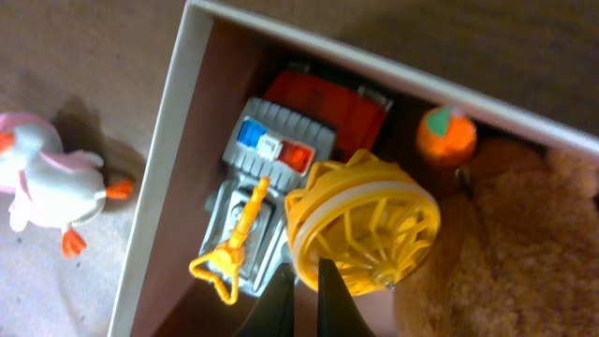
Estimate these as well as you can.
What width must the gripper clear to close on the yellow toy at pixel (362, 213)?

In reality, the yellow toy at pixel (362, 213) is 5.1 centimeters wide.

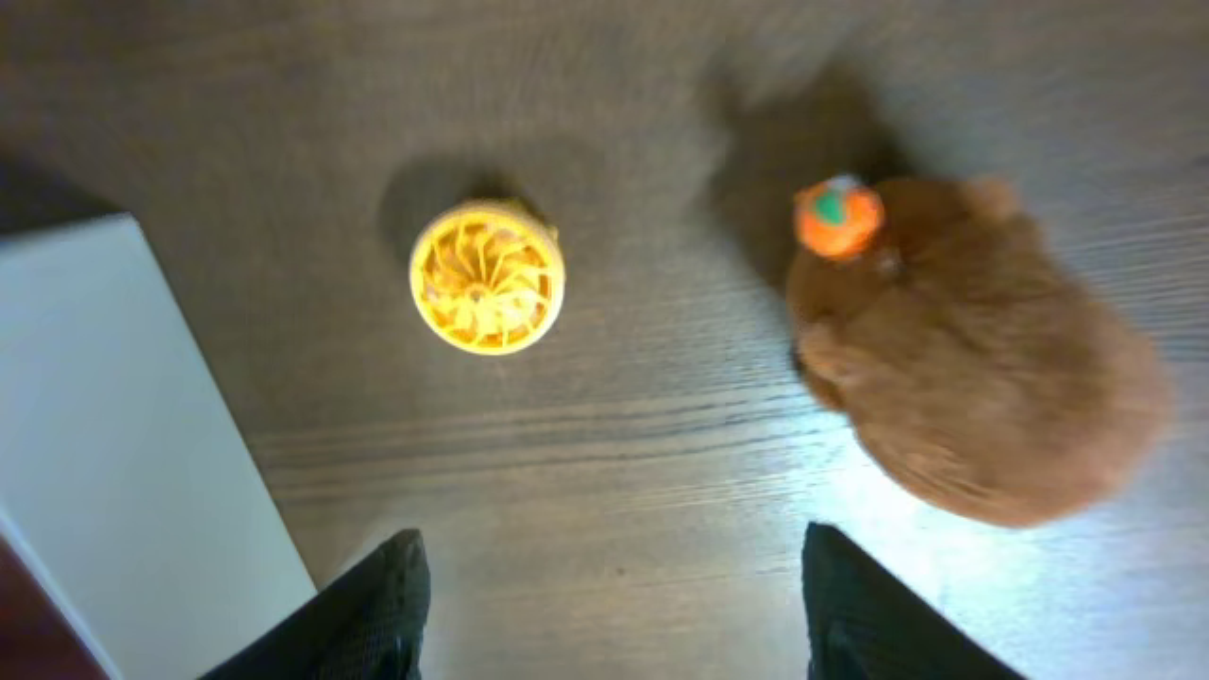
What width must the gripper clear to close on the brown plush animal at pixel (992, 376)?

In reality, the brown plush animal at pixel (992, 376) is 9.0 centimeters wide.

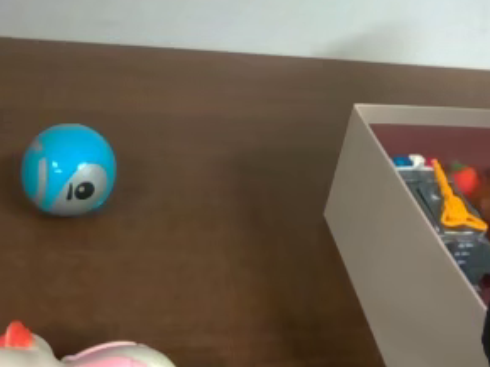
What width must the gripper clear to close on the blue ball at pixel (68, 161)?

In reality, the blue ball at pixel (68, 161) is 5.6 centimeters wide.

